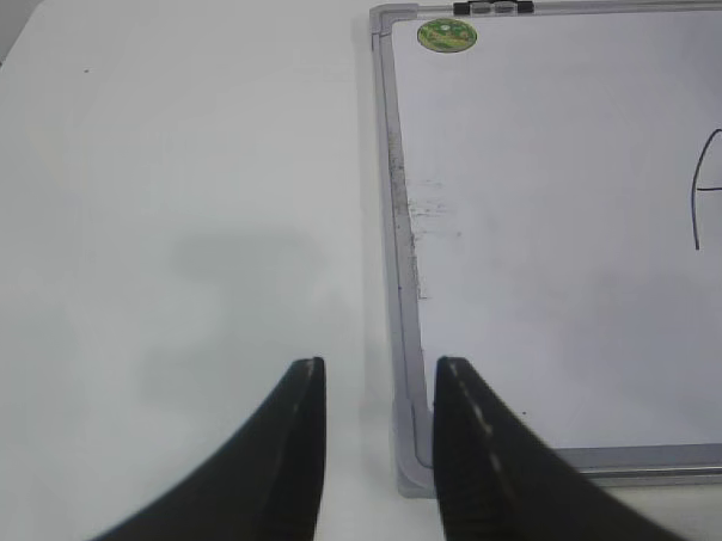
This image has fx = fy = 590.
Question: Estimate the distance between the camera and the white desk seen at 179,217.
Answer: 42.4 cm

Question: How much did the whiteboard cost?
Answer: The photo can't show what the whiteboard cost.

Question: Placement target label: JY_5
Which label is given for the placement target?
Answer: JY_5

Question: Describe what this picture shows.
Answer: Two dark gripper fingers reach over a pale, smooth surface where a grey-framed whiteboard lies, with a green oval mark near its top and some black lines at its right edge.

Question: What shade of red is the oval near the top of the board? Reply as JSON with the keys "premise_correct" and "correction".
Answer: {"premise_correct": false, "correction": "The oval near the top of the board is mainly green, not red."}

